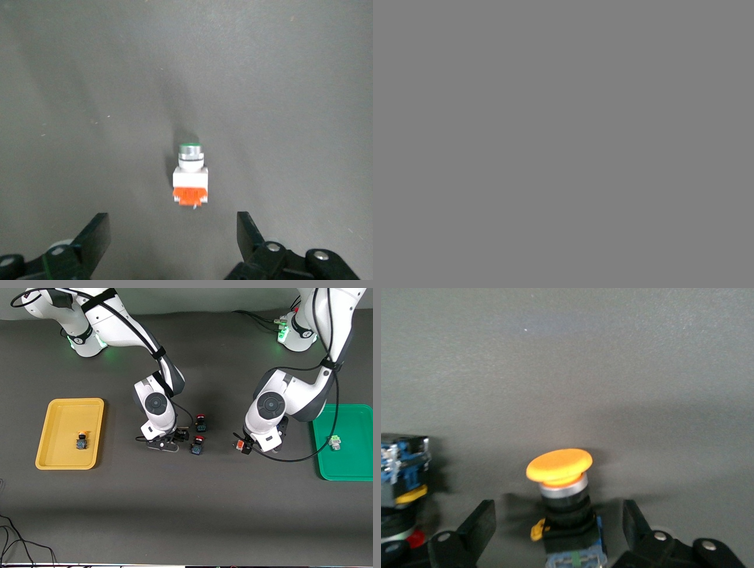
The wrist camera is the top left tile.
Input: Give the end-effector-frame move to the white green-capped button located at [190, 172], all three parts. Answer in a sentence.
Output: The three-part move needed to put the fingertips on the white green-capped button located at [190, 172] is 1.3 centimeters right, 2.4 centimeters up and 7.5 centimeters forward.
